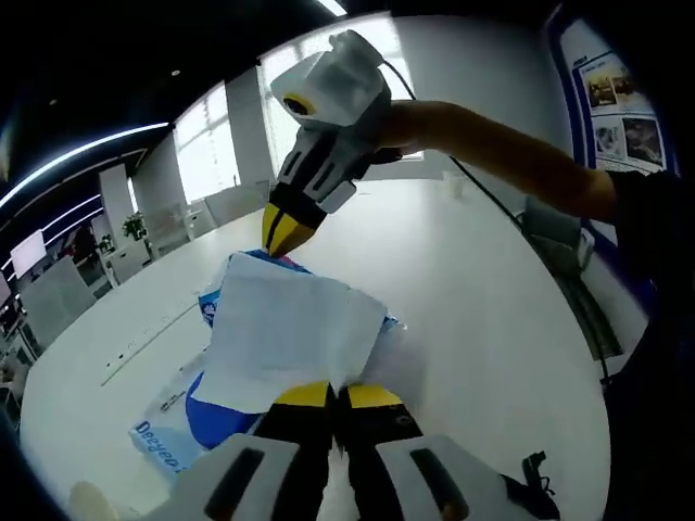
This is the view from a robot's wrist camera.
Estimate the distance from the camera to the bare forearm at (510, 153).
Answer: about 17.0 cm
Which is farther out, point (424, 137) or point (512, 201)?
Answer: point (512, 201)
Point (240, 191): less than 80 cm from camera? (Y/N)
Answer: N
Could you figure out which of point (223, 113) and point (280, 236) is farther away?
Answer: point (223, 113)
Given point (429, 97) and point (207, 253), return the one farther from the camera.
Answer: point (429, 97)
